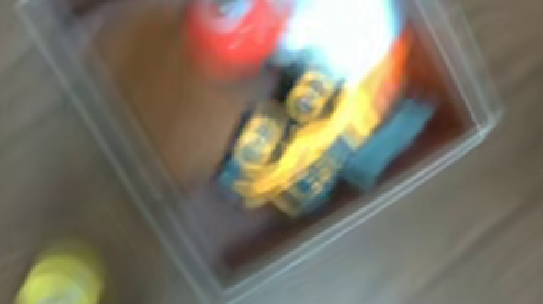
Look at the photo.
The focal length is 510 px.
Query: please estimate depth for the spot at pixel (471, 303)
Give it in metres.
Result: About 0.409m
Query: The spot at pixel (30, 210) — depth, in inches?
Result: About 13.2in
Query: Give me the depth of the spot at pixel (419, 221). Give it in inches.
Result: About 15.6in
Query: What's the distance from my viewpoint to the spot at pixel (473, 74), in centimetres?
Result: About 39.9cm
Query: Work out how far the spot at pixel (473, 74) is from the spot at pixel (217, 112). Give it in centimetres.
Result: About 20.0cm
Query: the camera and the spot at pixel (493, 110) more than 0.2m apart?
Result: Yes
